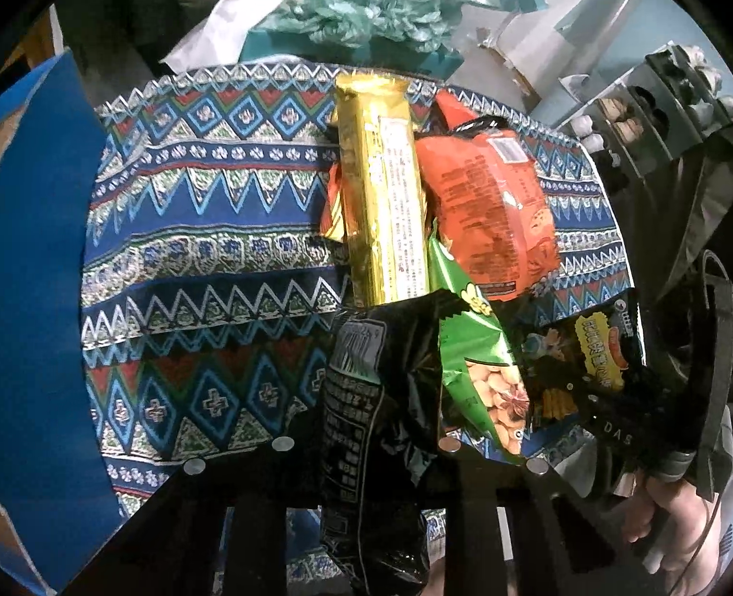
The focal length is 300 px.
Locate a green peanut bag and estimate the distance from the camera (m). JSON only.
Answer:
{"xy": [480, 373], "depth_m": 0.148}

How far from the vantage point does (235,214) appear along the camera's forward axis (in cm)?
17.2

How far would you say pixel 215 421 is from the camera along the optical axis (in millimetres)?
136

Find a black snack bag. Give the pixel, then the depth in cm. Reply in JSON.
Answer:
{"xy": [375, 421], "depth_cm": 7.1}

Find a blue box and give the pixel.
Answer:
(29, 276)

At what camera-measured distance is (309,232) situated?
193 mm

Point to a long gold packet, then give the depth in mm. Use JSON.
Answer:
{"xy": [384, 195], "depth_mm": 138}

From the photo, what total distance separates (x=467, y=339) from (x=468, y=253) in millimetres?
71

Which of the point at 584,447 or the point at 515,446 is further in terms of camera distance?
the point at 584,447

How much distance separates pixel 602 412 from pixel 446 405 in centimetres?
9.5

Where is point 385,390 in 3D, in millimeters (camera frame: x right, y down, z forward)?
(5, 23, 72)

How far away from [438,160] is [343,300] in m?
0.109

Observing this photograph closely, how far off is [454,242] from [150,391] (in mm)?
213

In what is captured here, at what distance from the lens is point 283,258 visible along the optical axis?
7.12 inches

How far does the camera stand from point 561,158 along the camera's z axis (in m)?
0.329

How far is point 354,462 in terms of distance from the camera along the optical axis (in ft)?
0.231

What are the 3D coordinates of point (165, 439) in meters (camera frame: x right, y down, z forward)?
(-0.111, 0.076, 0.120)

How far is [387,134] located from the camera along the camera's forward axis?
13.6cm

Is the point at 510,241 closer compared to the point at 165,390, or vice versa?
the point at 165,390

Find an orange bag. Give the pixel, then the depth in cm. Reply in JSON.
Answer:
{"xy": [489, 205], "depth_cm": 16.7}

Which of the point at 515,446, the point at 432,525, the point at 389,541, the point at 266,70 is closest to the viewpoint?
the point at 389,541

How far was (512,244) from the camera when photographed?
0.560 ft
